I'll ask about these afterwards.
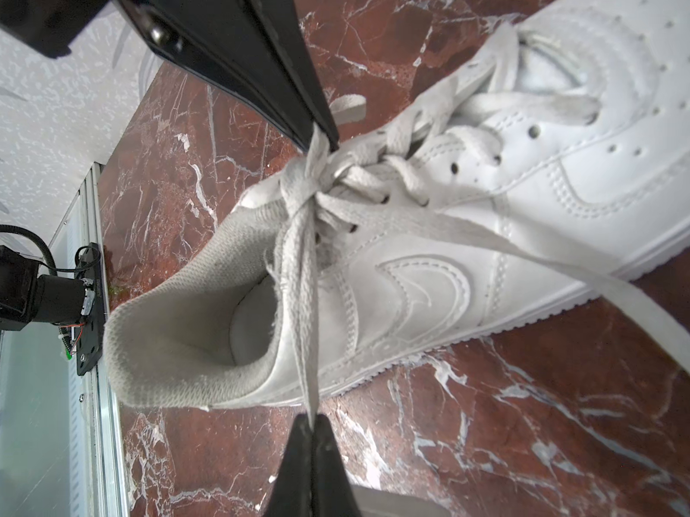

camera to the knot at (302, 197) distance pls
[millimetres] Around 90 millimeters.
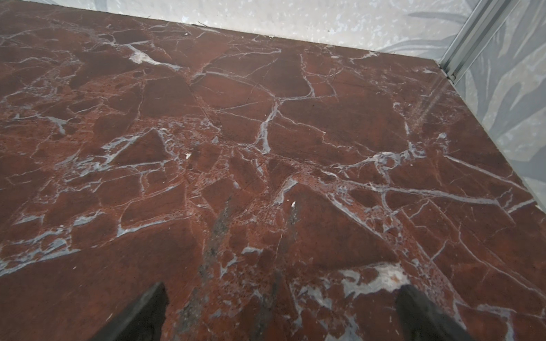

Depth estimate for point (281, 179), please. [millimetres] Around 210 millimeters.
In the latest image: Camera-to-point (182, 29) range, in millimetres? Around 342 millimeters.
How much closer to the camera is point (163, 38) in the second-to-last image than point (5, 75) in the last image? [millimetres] 150 millimeters.
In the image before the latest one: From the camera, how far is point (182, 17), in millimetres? Around 72 millimeters.
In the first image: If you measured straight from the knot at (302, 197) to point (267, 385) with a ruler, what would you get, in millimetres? Around 68 millimeters.
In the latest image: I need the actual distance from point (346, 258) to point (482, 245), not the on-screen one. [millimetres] Around 123 millimeters.
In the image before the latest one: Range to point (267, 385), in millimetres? Around 109 millimeters.
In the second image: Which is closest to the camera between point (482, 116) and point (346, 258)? Point (346, 258).
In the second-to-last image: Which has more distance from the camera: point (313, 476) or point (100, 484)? Point (100, 484).
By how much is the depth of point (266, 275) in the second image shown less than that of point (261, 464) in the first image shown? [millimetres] 40 millimeters.
